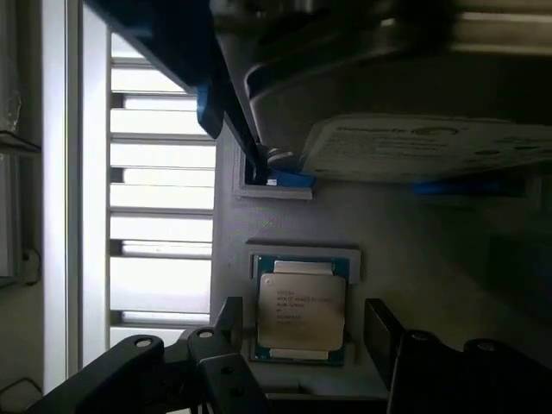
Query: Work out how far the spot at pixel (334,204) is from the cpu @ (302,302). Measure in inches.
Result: 2.0 inches
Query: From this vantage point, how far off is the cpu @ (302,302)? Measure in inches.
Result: 6.5 inches
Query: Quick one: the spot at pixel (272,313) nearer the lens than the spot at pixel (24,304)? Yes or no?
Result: Yes
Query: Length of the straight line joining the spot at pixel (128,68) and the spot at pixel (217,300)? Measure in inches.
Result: 5.3 inches
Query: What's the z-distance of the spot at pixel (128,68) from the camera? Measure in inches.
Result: 7.2 inches
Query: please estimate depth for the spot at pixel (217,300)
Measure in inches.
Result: 7.0 inches
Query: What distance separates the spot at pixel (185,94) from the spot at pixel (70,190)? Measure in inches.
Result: 3.2 inches
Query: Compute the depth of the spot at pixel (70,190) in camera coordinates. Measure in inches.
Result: 7.3 inches
